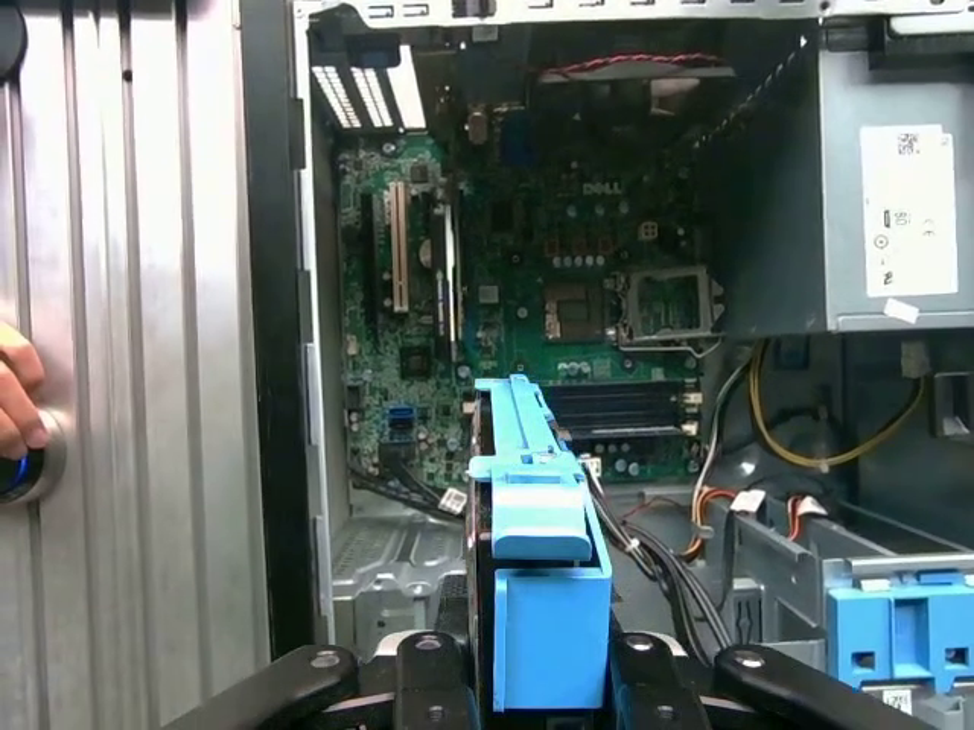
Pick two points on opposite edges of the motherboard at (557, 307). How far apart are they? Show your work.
True size ~ 24.4 cm
Endpoints: (345, 315), (711, 302)
Size in pixels = sqrt((711 - 345)**2 + (315 - 302)**2) = 366 px
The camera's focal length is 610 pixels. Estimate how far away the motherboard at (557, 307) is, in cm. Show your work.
Distance = focal length * true size / size in pixels = 610 * 24.4 / 366 = 40.7 cm
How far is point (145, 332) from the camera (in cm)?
43.1
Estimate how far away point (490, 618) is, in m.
0.112
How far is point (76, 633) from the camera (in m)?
0.434
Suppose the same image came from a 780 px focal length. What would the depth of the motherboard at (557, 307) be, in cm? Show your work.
Distance = focal length * true size / size in pixels = 780 * 24.4 / 366 = 52.0 cm
